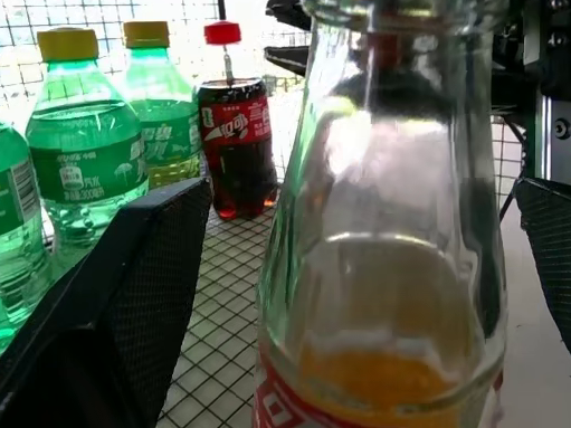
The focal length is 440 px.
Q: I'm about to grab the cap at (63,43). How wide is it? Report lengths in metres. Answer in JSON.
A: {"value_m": 0.016}
